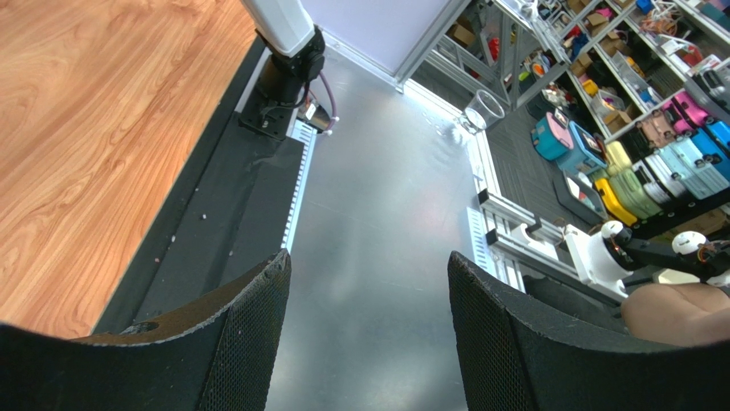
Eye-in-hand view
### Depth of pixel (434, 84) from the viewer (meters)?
The depth is 2.890 m.

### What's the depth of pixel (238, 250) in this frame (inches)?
Approximately 16.8 in.

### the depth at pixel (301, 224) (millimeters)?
About 498 mm.

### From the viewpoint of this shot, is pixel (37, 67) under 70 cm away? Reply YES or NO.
YES.

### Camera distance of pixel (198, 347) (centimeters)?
The depth is 6.8 cm.

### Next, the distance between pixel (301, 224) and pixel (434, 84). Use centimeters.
Around 265.9 cm.

